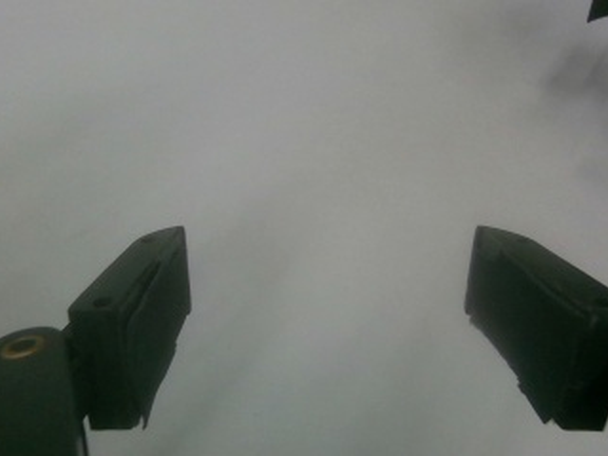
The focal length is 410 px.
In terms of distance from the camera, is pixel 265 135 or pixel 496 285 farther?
pixel 265 135

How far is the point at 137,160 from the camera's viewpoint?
7.36 inches

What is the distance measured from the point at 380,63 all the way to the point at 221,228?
0.158 meters

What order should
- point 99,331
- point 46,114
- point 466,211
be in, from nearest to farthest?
point 99,331
point 46,114
point 466,211

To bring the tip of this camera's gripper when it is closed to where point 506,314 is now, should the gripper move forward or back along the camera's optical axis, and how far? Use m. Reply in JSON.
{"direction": "back", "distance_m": 0.028}

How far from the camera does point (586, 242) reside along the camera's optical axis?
0.793 feet

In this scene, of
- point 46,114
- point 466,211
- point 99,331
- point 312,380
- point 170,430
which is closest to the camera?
point 99,331

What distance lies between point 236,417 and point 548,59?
0.335 meters

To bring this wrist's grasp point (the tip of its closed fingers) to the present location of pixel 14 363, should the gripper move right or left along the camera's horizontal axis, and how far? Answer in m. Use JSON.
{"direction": "left", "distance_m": 0.048}

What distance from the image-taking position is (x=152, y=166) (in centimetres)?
18.8

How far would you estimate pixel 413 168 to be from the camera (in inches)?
9.08

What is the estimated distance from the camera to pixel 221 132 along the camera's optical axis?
207 millimetres

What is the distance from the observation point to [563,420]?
2.89 inches

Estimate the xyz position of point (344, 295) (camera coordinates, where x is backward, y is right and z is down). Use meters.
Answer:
(-0.185, 0.018, 0.030)

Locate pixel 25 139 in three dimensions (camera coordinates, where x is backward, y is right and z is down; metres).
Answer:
(-0.176, -0.123, -0.039)

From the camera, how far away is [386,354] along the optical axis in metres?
0.177

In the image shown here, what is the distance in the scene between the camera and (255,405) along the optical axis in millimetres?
154

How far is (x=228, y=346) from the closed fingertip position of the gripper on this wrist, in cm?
7.0

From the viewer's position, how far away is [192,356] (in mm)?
156

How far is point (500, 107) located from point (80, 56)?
254 mm

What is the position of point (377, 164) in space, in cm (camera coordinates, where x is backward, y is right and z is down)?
(-22.5, 3.9, -3.4)

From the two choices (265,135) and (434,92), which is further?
(434,92)

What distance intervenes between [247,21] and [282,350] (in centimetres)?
19.5

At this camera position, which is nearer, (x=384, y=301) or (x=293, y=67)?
(x=384, y=301)

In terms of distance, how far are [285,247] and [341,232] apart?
29 millimetres

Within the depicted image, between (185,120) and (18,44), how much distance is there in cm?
9.1

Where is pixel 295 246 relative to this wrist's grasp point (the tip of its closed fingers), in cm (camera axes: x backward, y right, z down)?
(-7.5, -0.9, 0.1)
